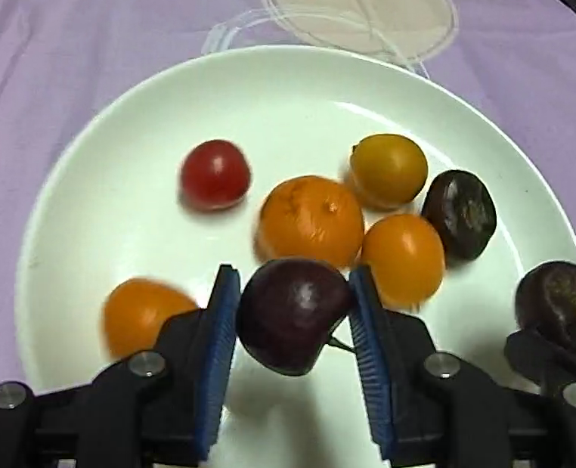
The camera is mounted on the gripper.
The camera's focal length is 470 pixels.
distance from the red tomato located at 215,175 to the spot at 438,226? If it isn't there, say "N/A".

4.1 inches

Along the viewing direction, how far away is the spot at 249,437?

6.9 inches

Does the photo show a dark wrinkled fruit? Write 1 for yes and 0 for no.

1

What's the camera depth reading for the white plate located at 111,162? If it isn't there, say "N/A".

7.9 inches

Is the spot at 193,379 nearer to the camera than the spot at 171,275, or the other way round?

the spot at 193,379

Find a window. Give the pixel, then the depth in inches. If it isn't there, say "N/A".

N/A

